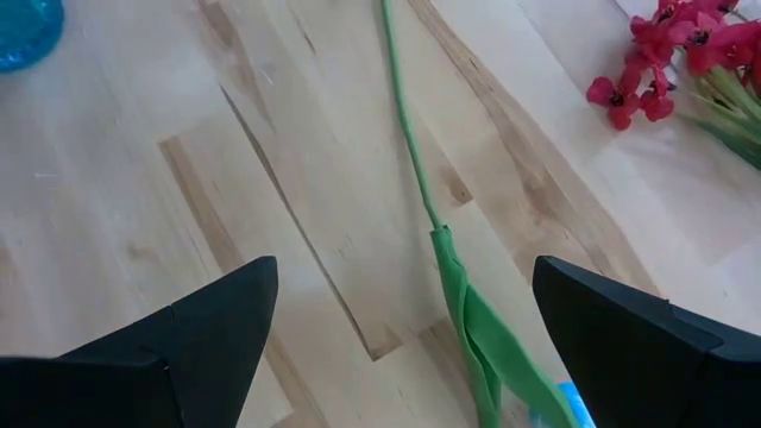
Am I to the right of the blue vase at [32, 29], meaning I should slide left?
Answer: Yes
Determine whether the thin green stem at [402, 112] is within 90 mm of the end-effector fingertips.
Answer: No
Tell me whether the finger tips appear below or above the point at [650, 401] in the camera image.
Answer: In the camera image, the finger tips are above the point at [650, 401].
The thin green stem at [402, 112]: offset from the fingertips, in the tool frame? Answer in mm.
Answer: It's 2 mm to the right, 31 mm up and 123 mm forward.
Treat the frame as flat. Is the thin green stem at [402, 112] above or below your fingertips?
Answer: The thin green stem at [402, 112] appears above the fingertips in the frame.
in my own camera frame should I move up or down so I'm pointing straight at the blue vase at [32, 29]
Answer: In the picture, up.
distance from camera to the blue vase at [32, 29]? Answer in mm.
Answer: 203 mm, roughly.
